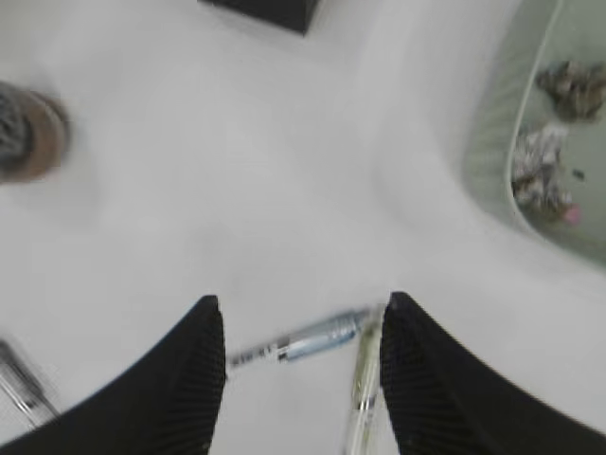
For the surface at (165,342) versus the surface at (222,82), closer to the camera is the surface at (165,342).
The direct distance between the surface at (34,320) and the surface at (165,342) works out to 0.243 meters.
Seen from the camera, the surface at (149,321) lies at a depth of 0.285 meters.
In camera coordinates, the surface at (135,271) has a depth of 0.284 meters.
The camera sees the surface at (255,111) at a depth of 0.279 meters.
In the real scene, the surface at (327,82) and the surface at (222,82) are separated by 0.062 meters, point to point.
